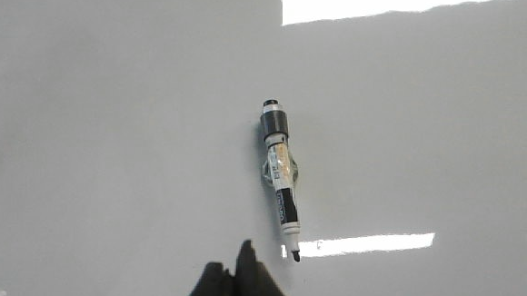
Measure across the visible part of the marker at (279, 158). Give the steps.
Real span ≈ 13.1 cm
Edge pixels: (269, 100), (298, 261)
Apparent span = √((298 − 269)² + (261 − 100)²) = 164 px
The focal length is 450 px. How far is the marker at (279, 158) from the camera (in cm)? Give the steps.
Distance = focal length × real span ÷ apparent span = 450 × 13.1 ÷ 164 = 35.9 cm
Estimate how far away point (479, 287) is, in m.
0.354
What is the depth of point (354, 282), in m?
0.358
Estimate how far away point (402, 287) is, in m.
0.356
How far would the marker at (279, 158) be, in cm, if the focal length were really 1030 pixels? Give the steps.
Distance = focal length × real span ÷ apparent span = 1030 × 13.1 ÷ 164 = 82.3 cm
